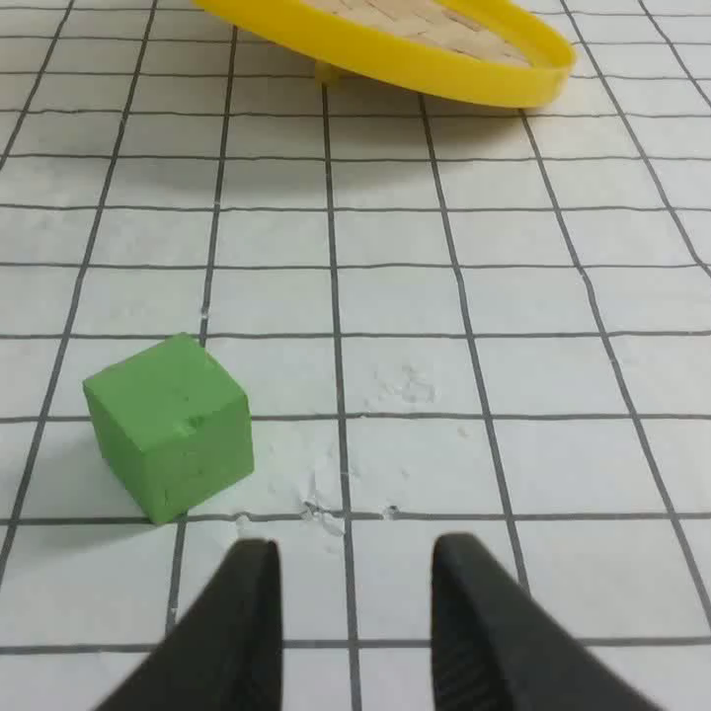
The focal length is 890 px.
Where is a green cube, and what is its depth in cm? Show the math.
Pixel: (169, 408)
Endpoints: (134, 355), (214, 493)
Size in pixels = sqrt((214 - 134)^2 + (493 - 355)^2) = 160 px
Actual size ≈ 4.7 cm
Depth = focal length * actual size / size in pixels = 890 * 4.7 / 160 = 26.1 cm
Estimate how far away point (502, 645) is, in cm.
8.6
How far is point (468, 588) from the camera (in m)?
0.098
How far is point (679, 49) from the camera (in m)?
0.503
